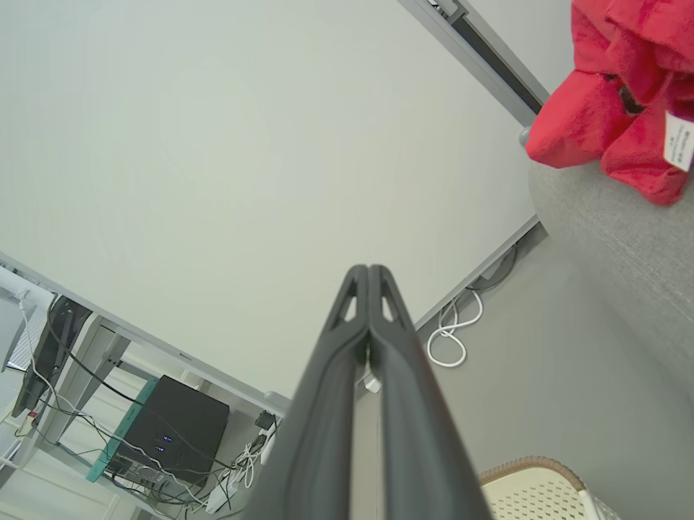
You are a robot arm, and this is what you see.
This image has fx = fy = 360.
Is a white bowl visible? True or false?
False.

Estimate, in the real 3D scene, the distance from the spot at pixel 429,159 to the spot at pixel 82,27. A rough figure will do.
0.67m.

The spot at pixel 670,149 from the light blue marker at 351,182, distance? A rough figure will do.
I can't see the light blue marker here.

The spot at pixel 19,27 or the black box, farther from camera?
The black box.

